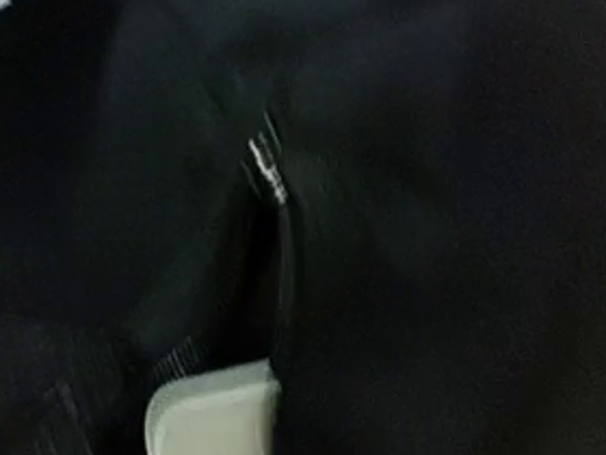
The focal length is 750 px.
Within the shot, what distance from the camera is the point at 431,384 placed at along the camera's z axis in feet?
0.510

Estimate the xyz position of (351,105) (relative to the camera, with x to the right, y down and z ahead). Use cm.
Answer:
(1.2, -3.0, 18.4)

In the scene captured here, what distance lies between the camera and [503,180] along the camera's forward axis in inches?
6.50

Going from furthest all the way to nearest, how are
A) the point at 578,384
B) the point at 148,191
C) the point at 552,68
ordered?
1. the point at 148,191
2. the point at 552,68
3. the point at 578,384

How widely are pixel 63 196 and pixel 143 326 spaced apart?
0.057 m

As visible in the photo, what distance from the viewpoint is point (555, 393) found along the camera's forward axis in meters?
0.147

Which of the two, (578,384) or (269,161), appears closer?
(578,384)

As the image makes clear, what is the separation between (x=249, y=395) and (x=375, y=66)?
0.087 m

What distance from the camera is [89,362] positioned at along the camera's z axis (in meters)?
0.164

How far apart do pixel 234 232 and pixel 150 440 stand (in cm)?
5.7

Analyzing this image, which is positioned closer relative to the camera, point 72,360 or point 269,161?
point 72,360

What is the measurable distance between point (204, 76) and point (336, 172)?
63 mm

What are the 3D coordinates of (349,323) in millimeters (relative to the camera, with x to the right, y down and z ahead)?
(10, 22, 166)

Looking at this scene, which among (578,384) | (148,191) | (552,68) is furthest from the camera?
(148,191)

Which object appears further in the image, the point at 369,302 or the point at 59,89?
the point at 59,89

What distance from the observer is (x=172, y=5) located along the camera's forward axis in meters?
0.221

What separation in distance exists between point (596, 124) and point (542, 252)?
0.107ft

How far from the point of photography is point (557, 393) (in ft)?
0.481

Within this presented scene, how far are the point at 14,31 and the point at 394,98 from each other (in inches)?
5.29

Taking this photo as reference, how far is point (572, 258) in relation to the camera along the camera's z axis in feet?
0.506

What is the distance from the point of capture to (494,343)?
154mm

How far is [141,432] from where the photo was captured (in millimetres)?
174

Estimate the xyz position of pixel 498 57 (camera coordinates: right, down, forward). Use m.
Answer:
(0.048, -0.041, 0.175)
